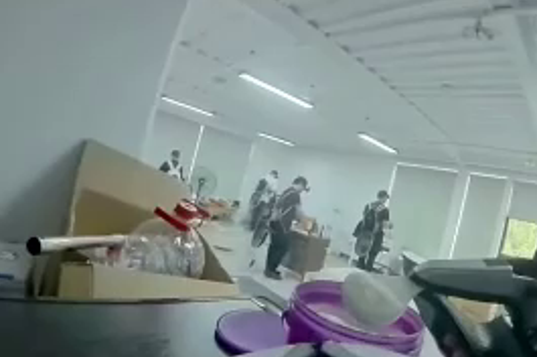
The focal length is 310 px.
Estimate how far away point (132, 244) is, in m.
0.83
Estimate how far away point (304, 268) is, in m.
4.63
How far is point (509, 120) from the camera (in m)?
3.50
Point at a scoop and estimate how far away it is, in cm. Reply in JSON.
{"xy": [377, 301], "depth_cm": 19.7}
